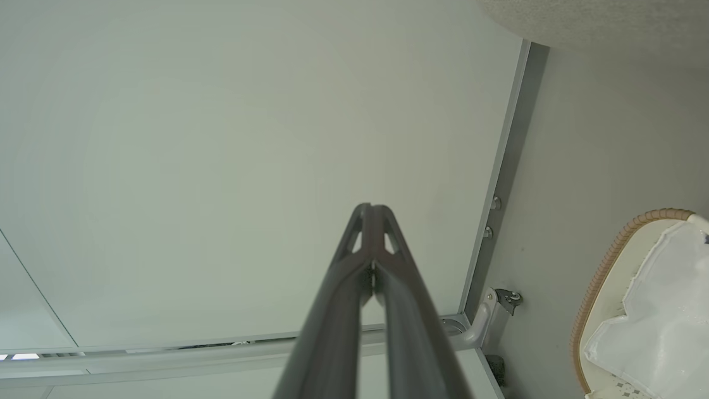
| nearer of the spot at pixel (208, 68) and the spot at pixel (702, 174) | spot at pixel (702, 174) |
| sensor-to-spot at pixel (439, 230) distance (inches) | 32.7 |
| Euclidean the spot at pixel (702, 174)–the spot at pixel (31, 316) (inches) | 57.0 |
| 3D dist the spot at pixel (567, 233) to the spot at pixel (618, 376) (inches) | 11.6 |
| the spot at pixel (31, 316) farther than the spot at pixel (86, 154) by (inches) | 6.4 |
| the spot at pixel (567, 233) observed depth (inches) | 24.6 |
| the spot at pixel (618, 376) distance from viewpoint (inches) | 15.9 |
